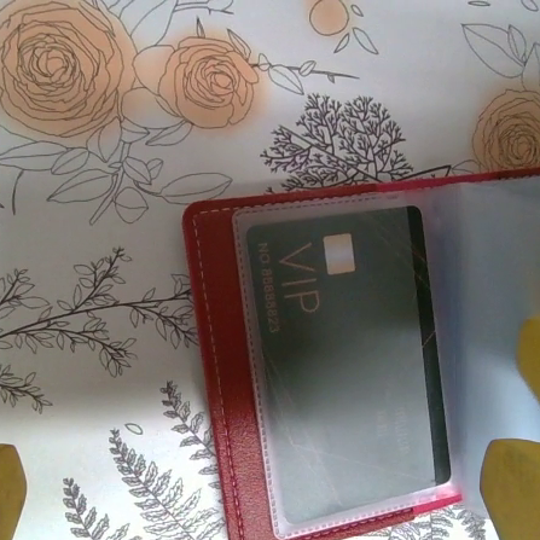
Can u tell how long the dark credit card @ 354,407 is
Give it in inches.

3.4 in

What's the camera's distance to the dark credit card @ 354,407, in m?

0.137 m

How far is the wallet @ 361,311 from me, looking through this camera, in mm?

136 mm

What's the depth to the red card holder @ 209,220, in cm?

12.8 cm

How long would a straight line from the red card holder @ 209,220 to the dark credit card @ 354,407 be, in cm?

6.8 cm

